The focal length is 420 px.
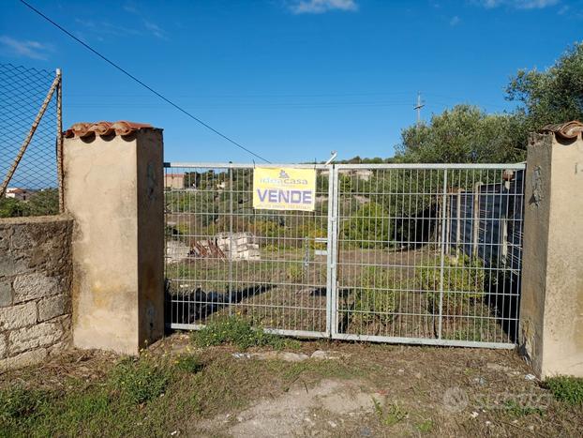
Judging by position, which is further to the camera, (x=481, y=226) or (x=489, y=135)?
(x=489, y=135)

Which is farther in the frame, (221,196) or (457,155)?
(457,155)

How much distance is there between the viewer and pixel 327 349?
5.33 metres

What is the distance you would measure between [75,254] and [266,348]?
102 inches

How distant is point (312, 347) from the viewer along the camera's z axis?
17.6ft

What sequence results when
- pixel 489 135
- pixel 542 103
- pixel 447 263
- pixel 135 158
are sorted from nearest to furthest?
pixel 135 158 < pixel 447 263 < pixel 542 103 < pixel 489 135

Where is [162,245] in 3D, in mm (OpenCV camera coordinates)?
(-1684, 343, 5504)

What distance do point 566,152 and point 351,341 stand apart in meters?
3.29

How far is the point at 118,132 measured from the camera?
190 inches

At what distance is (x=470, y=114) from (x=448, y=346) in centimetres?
1588

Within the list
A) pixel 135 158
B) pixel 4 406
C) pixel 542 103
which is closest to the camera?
pixel 4 406

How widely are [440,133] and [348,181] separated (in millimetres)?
13749

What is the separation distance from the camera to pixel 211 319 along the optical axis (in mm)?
6184

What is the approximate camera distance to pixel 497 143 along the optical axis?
14.8 meters

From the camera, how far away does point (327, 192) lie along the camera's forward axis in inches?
214

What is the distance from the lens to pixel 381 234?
5082 millimetres

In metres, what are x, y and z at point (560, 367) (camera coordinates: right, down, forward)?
(2.79, 1.53, 4.36)

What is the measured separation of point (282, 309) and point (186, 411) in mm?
3211

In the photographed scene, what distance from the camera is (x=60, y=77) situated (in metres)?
4.98

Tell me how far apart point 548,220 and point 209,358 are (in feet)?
13.0

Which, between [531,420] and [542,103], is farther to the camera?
[542,103]

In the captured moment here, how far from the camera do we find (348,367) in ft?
15.6

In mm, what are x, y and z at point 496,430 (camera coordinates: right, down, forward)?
(1730, 1790, 3559)
